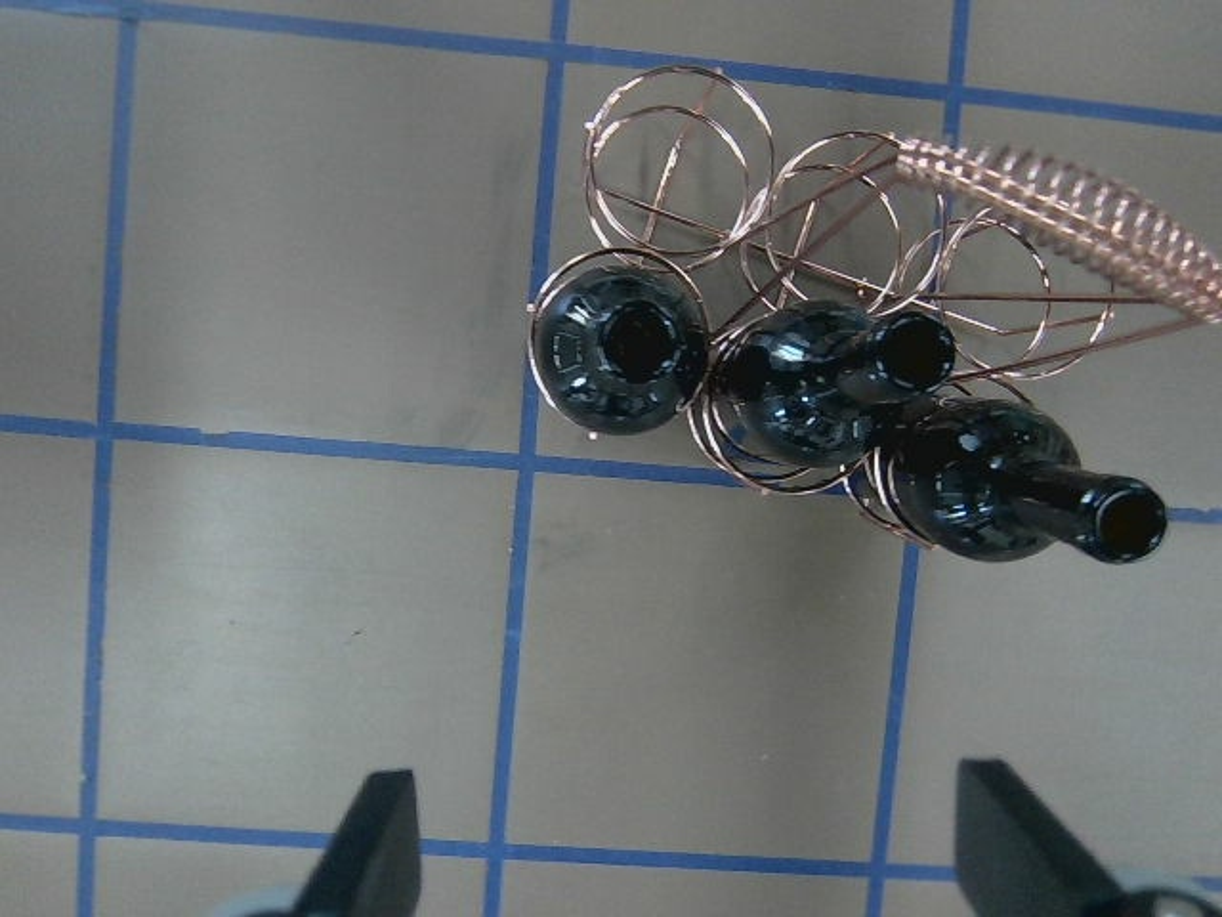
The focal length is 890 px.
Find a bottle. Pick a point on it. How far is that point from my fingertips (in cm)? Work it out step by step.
Where the fingertips would meet: at (680, 778), depth ≈ 16.0 cm
Bottle: at (600, 342), depth ≈ 34.9 cm
Forward = object depth - fingertip depth = 34.9 - 16.0 = 18.9 cm
Right of the fingertips ≈ -1.8 cm
Down from the fingertips ≈ -10.3 cm
Distance = sqrt(forward^2 + right^2 + down^2) = sqrt(18.9^2 + (-1.8)^2 + (-10.3)^2) = 21.6 cm
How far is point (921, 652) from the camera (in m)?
0.549
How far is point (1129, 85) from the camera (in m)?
0.534
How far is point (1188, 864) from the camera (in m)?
0.567
